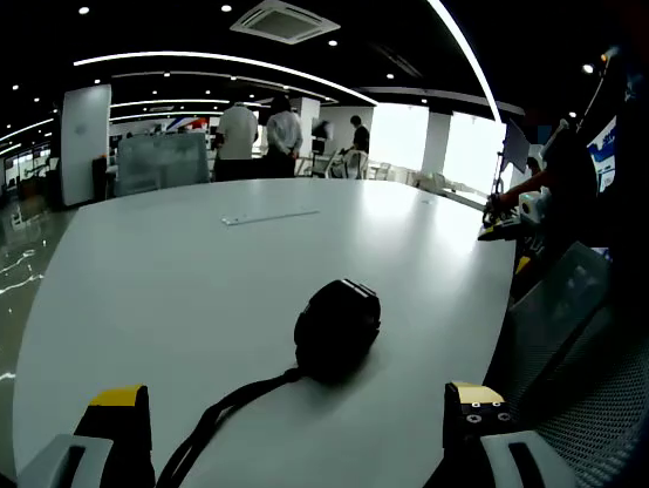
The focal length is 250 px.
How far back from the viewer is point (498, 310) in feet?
1.149

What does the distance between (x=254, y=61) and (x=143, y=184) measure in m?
4.997

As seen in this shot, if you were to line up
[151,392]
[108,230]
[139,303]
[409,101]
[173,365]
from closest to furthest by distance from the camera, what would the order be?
[151,392]
[173,365]
[139,303]
[108,230]
[409,101]

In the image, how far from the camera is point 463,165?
5.343m

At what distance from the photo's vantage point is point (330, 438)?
0.157m

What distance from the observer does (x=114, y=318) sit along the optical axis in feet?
0.725

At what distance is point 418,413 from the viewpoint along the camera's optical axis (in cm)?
18.2

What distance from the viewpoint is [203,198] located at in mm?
729

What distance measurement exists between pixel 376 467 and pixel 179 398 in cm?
17.9

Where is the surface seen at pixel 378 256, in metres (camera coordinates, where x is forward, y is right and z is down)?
(0.482, 0.107, 0.023)

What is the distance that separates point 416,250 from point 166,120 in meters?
7.654

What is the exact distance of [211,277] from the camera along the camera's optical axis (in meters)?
0.341

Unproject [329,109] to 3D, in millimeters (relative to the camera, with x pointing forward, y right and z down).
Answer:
(7102, 210, -4290)

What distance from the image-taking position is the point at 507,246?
0.714m

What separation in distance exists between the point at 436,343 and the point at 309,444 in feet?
0.653

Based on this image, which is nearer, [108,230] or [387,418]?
[387,418]

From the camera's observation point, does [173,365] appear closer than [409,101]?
Yes

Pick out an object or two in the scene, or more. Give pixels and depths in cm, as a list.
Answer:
- tape measure (336,327): 21.0 cm
- black strap (211,418): 15.1 cm
